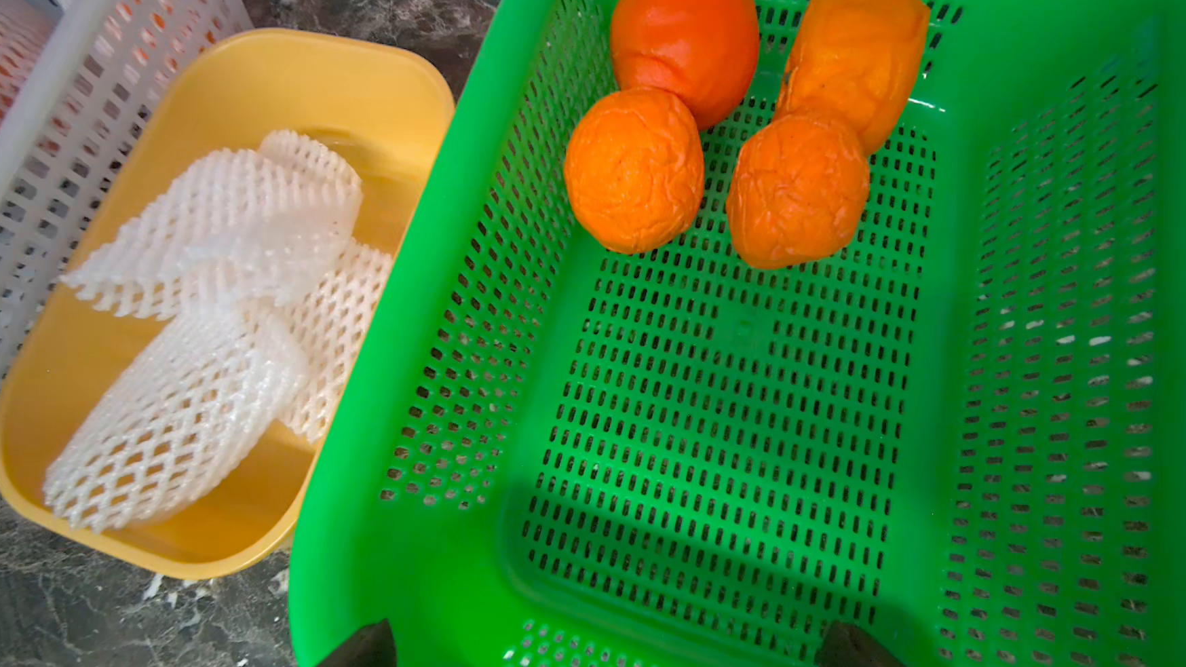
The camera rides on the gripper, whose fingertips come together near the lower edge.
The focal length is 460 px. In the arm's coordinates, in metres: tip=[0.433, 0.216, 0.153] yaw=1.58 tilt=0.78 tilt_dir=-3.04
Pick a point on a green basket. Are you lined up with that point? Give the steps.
Green basket: at (657, 460)
Going straight down, the gripper lands at: (631, 589)
Offset right in the picture ~ 0.015 m
Offset up in the picture ~ 0.056 m
Picture right, in the arm's axes = (cos(yaw), sin(yaw)) = (cos(1.58), sin(1.58)) = (-0.009, 1.000)
Picture up, in the arm's axes = (-sin(yaw), cos(yaw)) = (-1.000, -0.009)
Move = offset right * picture right + offset up * picture up = 0.015 * (-0.009, 1.000) + 0.056 * (-1.000, -0.009) = (-0.056, 0.014) m
New position = tip + move = (0.433, 0.216) + (-0.056, 0.014) = (0.377, 0.230) m
Distance to move = sqrt((-0.056)**2 + 0.014**2) = 0.058 m
Lined up (within 0.02 m)? 0.058 >= 0.02, so no
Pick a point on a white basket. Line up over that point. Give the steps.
White basket: at (146, 15)
Going straight down, the gripper lands at: (631, 589)
Offset right in the picture ~ -0.234 m
Offset up in the picture ~ 0.250 m
Picture right, in the arm's axes = (cos(yaw), sin(yaw)) = (cos(1.58), sin(1.58)) = (-0.009, 1.000)
Picture up, in the arm's axes = (-sin(yaw), cos(yaw)) = (-1.000, -0.009)
Move = offset right * picture right + offset up * picture up = -0.234 * (-0.009, 1.000) + 0.250 * (-1.000, -0.009) = (-0.248, -0.236) m
New position = tip + move = (0.433, 0.216) + (-0.248, -0.236) = (0.185, -0.020) m
Distance to move = sqrt((-0.248)**2 + (-0.236)**2) = 0.342 m
Lined up already (within 0.02 m)? 0.342 >= 0.02, so no
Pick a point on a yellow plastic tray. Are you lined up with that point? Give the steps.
Yellow plastic tray: at (363, 95)
Going straight down, the gripper lands at: (631, 589)
Offset right in the picture ~ -0.141 m
Offset up in the picture ~ 0.234 m
Picture right, in the arm's axes = (cos(yaw), sin(yaw)) = (cos(1.58), sin(1.58)) = (-0.009, 1.000)
Picture up, in the arm's axes = (-sin(yaw), cos(yaw)) = (-1.000, -0.009)
Move = offset right * picture right + offset up * picture up = -0.141 * (-0.009, 1.000) + 0.234 * (-1.000, -0.009) = (-0.233, -0.143) m
New position = tip + move = (0.433, 0.216) + (-0.233, -0.143) = (0.200, 0.073) m
Distance to move = sqrt((-0.233)**2 + (-0.143)**2) = 0.273 m
Lined up (within 0.02 m)? 0.273 >= 0.02, so no
